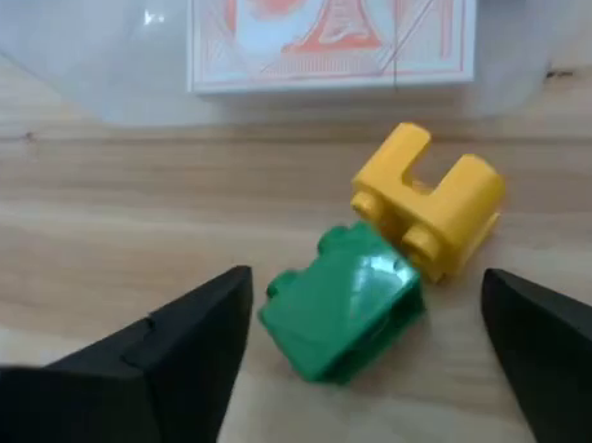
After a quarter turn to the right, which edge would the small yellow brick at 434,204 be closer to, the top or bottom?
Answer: bottom
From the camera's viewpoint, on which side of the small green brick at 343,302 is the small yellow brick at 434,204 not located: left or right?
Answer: left
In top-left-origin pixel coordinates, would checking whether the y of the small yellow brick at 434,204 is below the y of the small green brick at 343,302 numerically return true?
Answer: yes
